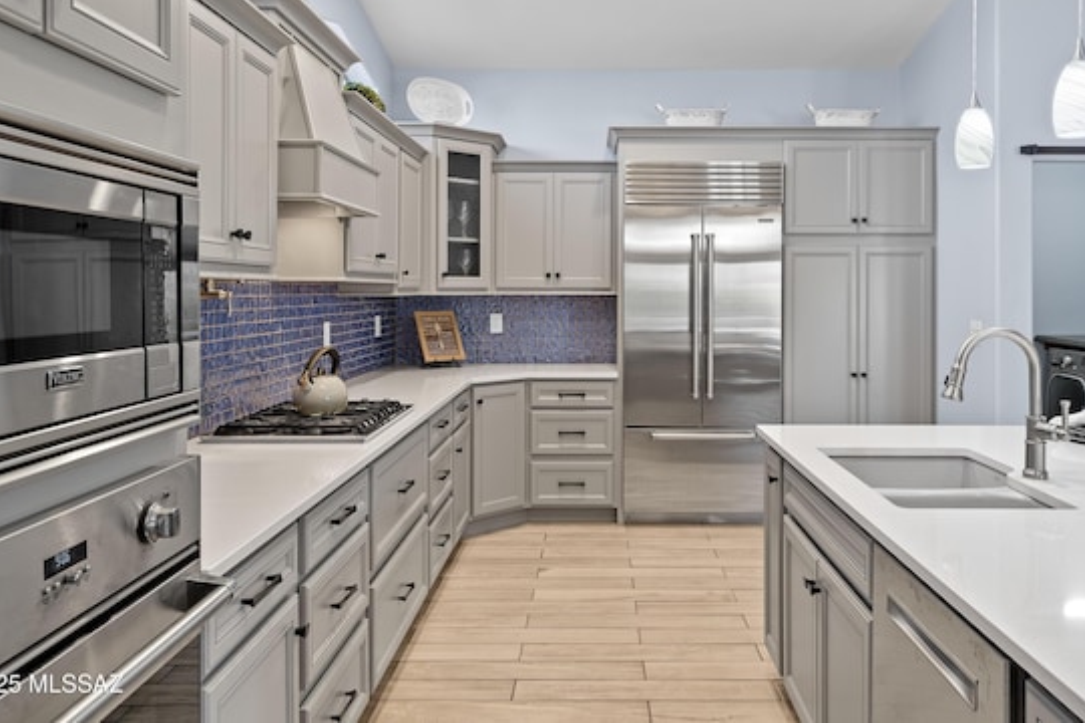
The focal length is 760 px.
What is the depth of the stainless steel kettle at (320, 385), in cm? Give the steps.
Edge pixels: (320, 347), (320, 416)
Real size: about 25.0 cm
Apparent size = 416 - 347 = 69 px
Distance = focal length * real size / apparent size = 760 * 25.0 / 69 = 275.4 cm
